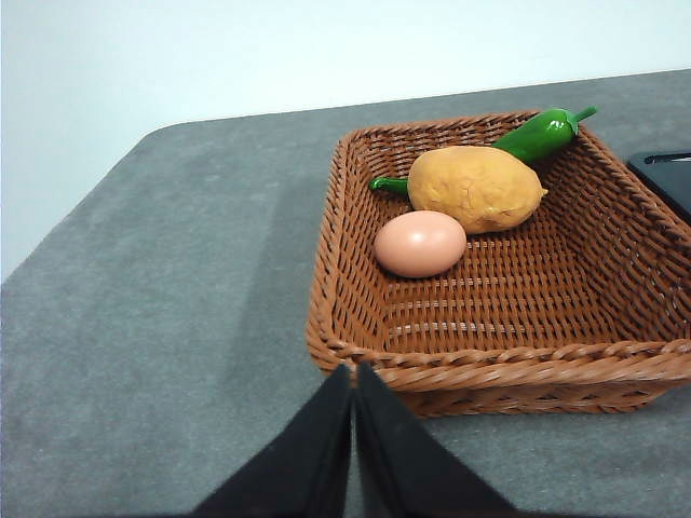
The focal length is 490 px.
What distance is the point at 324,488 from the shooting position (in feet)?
0.272

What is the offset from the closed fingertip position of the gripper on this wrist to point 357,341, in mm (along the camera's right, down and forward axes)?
(1, 12, 128)

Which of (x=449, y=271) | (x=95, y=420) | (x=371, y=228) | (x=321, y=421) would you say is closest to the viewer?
(x=321, y=421)

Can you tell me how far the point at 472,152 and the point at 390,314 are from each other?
0.432 ft

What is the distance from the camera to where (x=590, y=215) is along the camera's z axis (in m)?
0.329

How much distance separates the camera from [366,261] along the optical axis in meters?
0.314

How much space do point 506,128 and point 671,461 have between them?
0.938 feet

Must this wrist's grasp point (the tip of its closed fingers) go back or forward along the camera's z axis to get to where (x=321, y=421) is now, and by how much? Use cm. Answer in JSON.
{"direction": "back", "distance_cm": 3.1}

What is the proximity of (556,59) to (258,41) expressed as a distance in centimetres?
40.7

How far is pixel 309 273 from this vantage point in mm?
367

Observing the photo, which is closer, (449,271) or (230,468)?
(230,468)

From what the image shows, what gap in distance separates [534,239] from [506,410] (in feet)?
0.511

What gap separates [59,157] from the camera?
0.722 metres

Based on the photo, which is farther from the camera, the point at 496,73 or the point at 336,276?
the point at 496,73

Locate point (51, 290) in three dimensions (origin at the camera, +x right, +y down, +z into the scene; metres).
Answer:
(-0.235, 0.024, 0.383)

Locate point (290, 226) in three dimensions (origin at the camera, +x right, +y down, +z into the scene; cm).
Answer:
(-5.5, -3.0, 43.1)

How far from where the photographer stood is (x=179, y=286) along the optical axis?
1.215ft

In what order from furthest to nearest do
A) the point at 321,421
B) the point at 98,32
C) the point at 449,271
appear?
the point at 98,32
the point at 449,271
the point at 321,421

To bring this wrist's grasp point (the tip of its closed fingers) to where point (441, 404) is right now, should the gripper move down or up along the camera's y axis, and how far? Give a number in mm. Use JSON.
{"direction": "down", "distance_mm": 38}

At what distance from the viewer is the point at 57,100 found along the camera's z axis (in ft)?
2.245

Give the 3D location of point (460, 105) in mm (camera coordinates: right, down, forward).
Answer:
(144, -208, 663)

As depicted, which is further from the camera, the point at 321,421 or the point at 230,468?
the point at 230,468

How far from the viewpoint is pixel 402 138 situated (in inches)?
17.01

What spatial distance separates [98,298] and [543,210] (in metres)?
0.346

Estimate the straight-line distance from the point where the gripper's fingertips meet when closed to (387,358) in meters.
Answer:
0.077

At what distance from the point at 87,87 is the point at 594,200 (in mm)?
661

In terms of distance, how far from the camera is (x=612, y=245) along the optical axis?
0.983 ft
